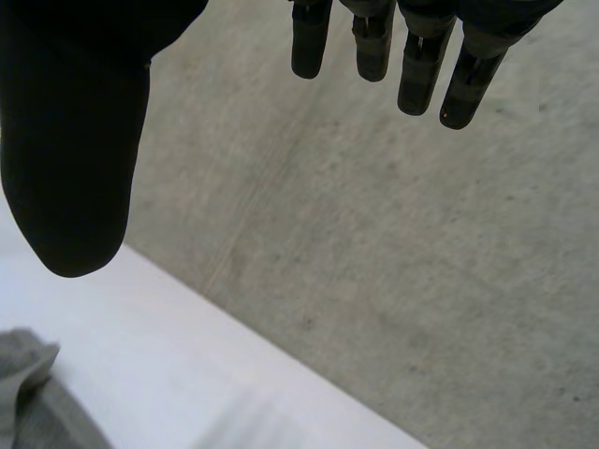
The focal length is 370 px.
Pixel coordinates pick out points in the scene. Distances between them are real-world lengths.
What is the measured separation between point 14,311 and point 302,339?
45.5 centimetres

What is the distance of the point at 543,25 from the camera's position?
585mm

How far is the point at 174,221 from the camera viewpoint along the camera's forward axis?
2.525 feet

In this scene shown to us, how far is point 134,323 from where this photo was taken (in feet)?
1.807

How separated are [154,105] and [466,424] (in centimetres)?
85.6

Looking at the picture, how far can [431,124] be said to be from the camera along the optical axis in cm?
63.6

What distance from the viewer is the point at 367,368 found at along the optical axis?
673 mm

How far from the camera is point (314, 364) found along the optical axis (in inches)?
27.43

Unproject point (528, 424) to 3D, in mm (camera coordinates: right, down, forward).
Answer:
(387, 338, 609)

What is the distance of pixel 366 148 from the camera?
66.6 cm

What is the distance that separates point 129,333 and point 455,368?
1.751 ft

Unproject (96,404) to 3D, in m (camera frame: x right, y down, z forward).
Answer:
(-0.212, 0.195, 0.388)

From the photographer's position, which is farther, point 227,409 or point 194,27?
point 194,27

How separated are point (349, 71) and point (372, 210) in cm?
25.8

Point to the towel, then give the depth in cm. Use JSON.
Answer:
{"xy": [28, 402], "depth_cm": 35.8}

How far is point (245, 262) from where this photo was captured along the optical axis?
73.1cm

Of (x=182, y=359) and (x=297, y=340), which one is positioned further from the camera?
(x=297, y=340)
